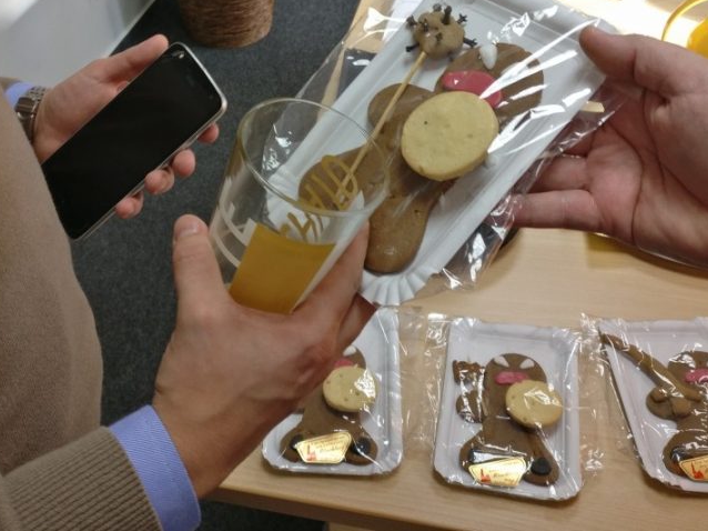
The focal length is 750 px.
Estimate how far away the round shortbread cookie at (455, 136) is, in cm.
70.9
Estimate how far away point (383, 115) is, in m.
0.747
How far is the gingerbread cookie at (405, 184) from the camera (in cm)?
71.7
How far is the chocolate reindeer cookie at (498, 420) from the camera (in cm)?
82.8
